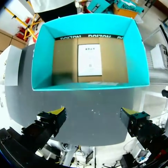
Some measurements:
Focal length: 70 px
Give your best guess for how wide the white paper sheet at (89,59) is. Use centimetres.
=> Around 11.4 cm.
